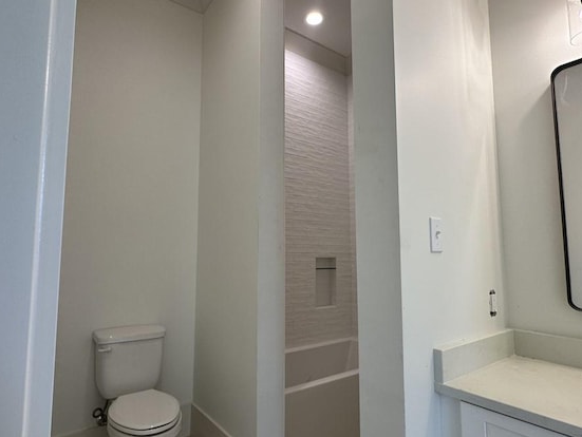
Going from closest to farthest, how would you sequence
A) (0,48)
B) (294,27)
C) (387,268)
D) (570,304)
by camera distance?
(0,48)
(387,268)
(570,304)
(294,27)

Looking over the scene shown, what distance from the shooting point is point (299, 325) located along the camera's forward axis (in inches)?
108

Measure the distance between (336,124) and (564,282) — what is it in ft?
7.30

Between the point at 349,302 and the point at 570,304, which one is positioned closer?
the point at 570,304

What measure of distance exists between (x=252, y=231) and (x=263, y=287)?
287 mm

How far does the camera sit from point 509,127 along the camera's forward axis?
1598 millimetres

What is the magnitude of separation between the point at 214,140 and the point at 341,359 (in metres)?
1.99

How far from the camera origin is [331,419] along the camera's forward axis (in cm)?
214

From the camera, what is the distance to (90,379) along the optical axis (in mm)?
1983

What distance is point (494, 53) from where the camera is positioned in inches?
65.2

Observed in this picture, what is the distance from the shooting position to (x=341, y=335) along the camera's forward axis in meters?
3.00

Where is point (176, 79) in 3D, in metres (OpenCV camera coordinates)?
(-0.79, -0.96, 2.44)

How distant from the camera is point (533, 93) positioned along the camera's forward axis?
1.51 m

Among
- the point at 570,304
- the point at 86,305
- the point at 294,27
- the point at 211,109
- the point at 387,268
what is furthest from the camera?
the point at 294,27

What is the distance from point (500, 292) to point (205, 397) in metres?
1.74

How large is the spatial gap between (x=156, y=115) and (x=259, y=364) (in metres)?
1.68

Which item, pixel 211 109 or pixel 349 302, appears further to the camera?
pixel 349 302

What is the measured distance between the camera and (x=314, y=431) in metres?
2.05

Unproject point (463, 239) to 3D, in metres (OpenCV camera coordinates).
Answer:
(0.64, 0.08, 1.35)

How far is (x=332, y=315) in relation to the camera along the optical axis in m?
2.96

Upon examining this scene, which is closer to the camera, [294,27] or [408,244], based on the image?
[408,244]

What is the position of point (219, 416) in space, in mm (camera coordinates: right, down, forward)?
(-409, 1124, 2008)

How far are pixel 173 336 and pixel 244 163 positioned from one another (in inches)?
48.1
